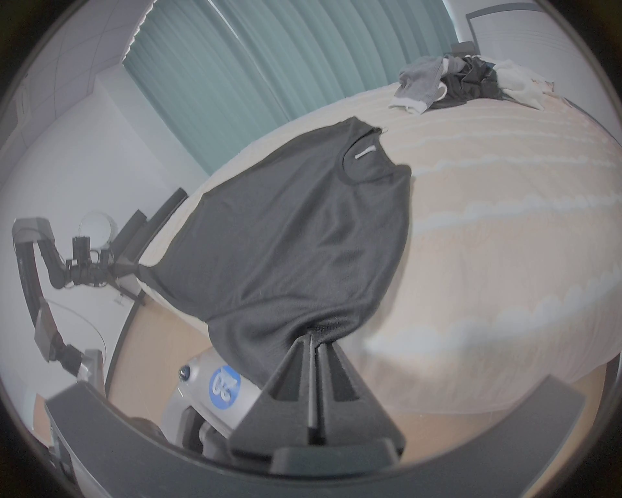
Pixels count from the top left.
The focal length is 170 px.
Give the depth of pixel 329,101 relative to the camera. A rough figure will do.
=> I'd say 123 cm.
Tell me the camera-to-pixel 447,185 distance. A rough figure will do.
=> Roughly 12 cm from the viewpoint.
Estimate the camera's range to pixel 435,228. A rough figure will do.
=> That's 10 cm.
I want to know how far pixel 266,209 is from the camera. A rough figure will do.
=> 24 cm.
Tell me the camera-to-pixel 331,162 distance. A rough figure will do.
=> 24 cm, roughly.
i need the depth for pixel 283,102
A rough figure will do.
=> Maybe 130 cm.
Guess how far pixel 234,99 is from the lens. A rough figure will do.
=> Close to 130 cm.
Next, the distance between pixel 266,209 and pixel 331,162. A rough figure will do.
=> approx 12 cm
